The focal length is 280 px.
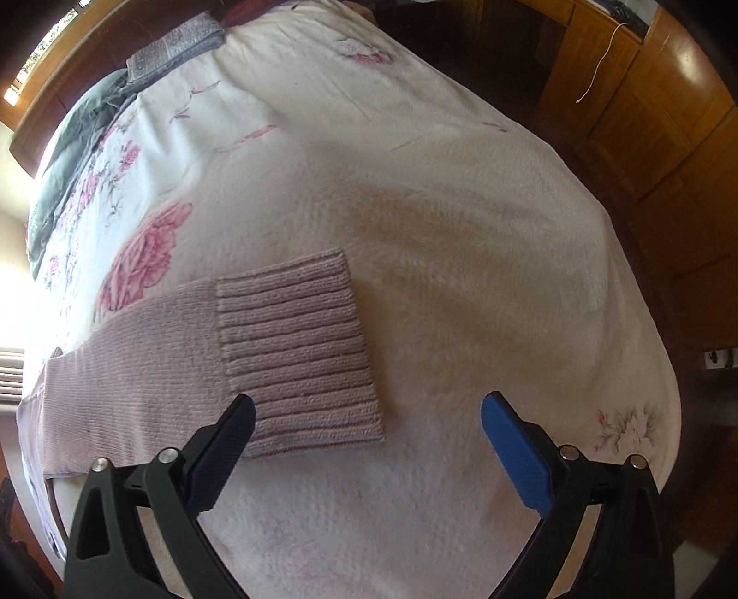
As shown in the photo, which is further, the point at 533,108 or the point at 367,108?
the point at 533,108

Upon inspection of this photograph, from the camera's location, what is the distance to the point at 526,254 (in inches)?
8.84

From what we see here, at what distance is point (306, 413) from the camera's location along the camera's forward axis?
12.3 centimetres

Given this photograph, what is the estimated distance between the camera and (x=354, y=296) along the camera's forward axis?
14.3cm

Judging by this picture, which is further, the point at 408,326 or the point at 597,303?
the point at 597,303

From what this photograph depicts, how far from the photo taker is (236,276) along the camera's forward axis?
13.4 cm

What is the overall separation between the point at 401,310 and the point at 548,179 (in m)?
0.316

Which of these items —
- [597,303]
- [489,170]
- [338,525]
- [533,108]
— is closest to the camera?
[338,525]

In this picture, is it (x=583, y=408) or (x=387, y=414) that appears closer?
(x=387, y=414)

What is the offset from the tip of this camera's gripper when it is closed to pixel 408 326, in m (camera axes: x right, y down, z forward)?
(0.020, -0.030, 0.021)

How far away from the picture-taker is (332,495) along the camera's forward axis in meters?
0.121

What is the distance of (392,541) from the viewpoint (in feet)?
0.384

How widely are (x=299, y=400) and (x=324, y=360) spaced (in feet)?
0.073

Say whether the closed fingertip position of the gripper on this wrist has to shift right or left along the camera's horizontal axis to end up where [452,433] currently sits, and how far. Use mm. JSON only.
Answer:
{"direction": "right", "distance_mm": 43}

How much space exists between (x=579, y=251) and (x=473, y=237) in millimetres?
161

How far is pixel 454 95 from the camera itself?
0.407 metres

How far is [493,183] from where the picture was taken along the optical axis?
27.7 centimetres

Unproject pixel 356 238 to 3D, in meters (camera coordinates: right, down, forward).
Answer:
(-0.007, -0.042, 0.155)

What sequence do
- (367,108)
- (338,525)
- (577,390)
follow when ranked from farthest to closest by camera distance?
(367,108) > (577,390) > (338,525)

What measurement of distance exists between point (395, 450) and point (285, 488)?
0.061 m

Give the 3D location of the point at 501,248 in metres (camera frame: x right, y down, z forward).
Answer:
(0.110, -0.055, 0.214)

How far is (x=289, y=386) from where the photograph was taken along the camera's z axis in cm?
12.5

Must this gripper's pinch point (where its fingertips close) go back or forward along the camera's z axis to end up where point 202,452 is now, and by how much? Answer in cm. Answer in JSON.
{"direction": "back", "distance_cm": 6.1}

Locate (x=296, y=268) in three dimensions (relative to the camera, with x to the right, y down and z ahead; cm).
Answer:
(-3.6, -2.2, 13.7)

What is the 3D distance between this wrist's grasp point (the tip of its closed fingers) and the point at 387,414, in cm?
1.6

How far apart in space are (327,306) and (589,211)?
37.2 centimetres

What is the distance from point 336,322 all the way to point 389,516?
0.106 m
